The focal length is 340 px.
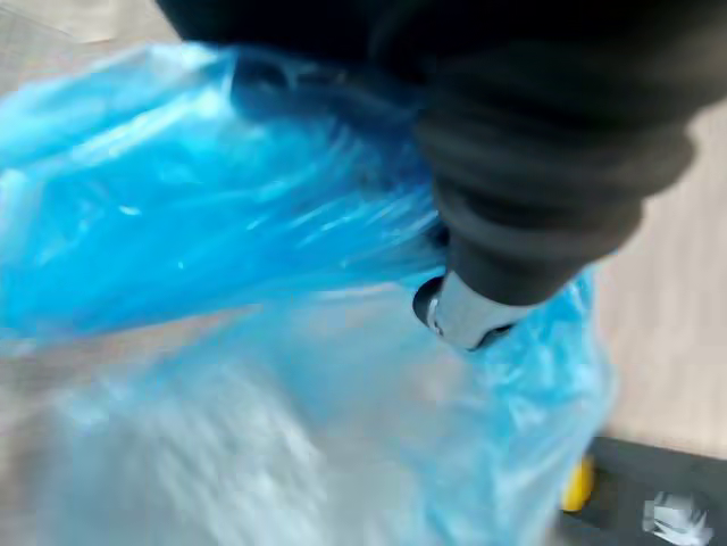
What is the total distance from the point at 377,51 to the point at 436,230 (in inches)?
2.66

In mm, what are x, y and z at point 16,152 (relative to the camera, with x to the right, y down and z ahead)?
(-157, -57, 149)

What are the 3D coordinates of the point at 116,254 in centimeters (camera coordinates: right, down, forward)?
(-12.7, -1.4, 16.9)

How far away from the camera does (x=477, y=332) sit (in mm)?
92

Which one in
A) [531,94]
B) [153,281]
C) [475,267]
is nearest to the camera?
[531,94]

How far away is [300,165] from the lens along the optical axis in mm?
144

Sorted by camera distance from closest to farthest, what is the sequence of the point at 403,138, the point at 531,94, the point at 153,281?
1. the point at 531,94
2. the point at 403,138
3. the point at 153,281

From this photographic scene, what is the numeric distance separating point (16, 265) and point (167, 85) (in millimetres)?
119

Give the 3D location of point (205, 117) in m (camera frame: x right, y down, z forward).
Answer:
(-0.067, -0.065, 0.137)

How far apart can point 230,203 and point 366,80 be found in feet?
0.319

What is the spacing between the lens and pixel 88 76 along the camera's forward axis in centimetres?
13.5

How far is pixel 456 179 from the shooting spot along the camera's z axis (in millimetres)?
84

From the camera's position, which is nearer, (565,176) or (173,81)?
(565,176)

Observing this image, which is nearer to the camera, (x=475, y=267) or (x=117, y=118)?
(x=475, y=267)

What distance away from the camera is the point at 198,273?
0.175 meters

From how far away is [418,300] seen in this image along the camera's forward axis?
0.105 metres

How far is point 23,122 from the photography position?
5.61 inches

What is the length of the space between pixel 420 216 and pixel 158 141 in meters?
0.112

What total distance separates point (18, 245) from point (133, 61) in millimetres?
105

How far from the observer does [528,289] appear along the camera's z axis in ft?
0.265

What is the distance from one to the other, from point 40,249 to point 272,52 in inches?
5.78

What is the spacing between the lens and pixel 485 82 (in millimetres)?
69

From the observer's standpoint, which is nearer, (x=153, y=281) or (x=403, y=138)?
(x=403, y=138)
